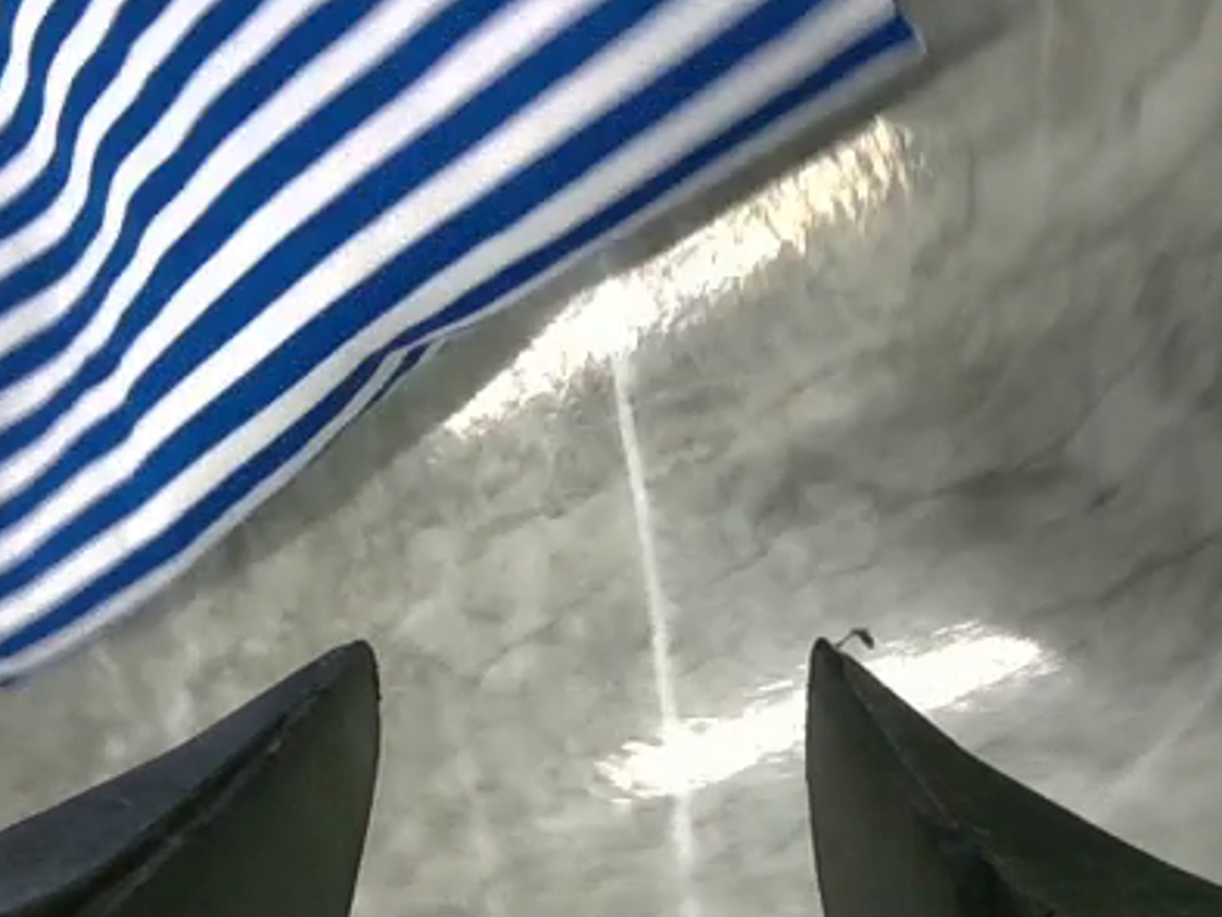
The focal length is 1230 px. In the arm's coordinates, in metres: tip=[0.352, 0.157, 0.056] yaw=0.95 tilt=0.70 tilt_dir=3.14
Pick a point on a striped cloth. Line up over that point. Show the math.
Striped cloth: pixel (85, 135)
Spot straight below the gripper: (718, 576)
Offset right in the image ≈ -0.083 m
Offset up in the image ≈ 0.063 m
Image right, in the arm's axes = (cos(yaw), sin(yaw)) = (cos(0.95), sin(0.95)) = (0.582, 0.813)
Image up, in the arm's axes = (-sin(yaw), cos(yaw)) = (-0.813, 0.582)
Move = offset right · image right + offset up · image up = -0.083 · (0.582, 0.813) + 0.063 · (-0.813, 0.582) = (-0.100, -0.031) m
New position = tip + move = (0.352, 0.157) + (-0.100, -0.031) = (0.252, 0.126) m
Length of the move = √((-0.100)² + (-0.031)²) = 0.105 m
Lined up before moving (within 0.02 m)? 0.105 ≥ 0.02, so no
